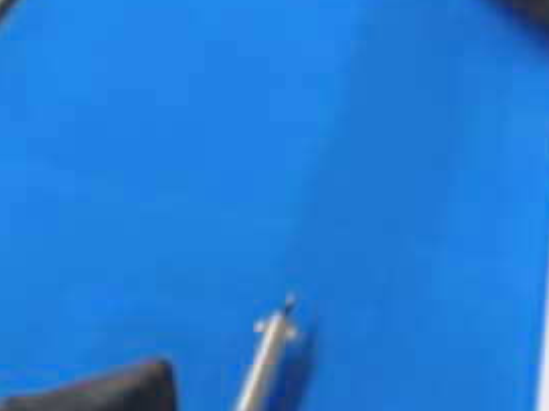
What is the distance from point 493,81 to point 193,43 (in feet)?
0.49

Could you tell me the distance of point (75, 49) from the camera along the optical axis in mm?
671

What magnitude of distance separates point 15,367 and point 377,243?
15.4 cm

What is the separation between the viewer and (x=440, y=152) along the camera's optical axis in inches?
23.33

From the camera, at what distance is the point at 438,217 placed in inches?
22.05

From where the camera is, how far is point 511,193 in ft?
1.87

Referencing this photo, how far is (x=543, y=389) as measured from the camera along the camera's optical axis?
19.03 inches

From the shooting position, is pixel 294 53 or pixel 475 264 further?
pixel 294 53

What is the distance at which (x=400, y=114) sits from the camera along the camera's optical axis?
617 mm

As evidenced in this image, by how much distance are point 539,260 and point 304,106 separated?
145 millimetres

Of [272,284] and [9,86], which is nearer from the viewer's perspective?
[272,284]

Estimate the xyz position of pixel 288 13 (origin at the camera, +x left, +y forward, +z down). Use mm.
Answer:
(-8, 689, -98)

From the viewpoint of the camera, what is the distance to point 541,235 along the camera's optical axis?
549mm

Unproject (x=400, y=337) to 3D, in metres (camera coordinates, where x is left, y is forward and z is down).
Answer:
(-0.049, 0.511, 0.051)

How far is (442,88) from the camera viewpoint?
631 millimetres

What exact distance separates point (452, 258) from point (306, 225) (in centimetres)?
6.4

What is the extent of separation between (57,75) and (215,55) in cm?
7.6

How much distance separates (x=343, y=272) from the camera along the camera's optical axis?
1.766 feet

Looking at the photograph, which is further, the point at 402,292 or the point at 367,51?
the point at 367,51

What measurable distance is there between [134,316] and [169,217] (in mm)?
59

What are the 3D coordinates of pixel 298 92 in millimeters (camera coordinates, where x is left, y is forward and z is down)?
(-12, 633, -54)
